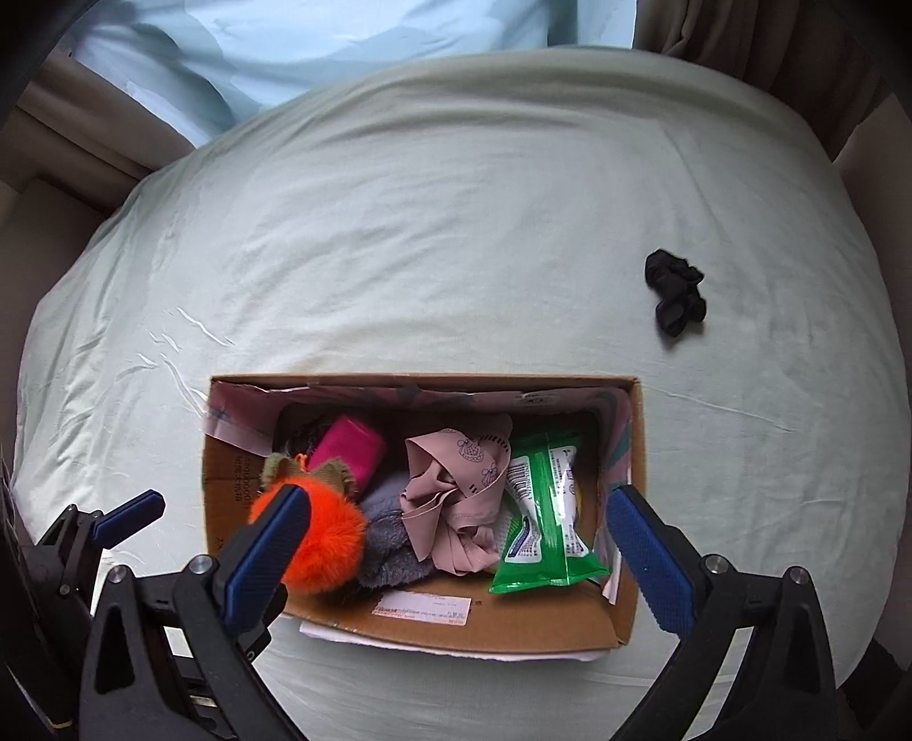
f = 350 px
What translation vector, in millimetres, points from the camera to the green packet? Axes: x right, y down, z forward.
[53, 100, 195]

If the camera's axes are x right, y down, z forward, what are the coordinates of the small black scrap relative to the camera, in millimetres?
[190, -103, 256]

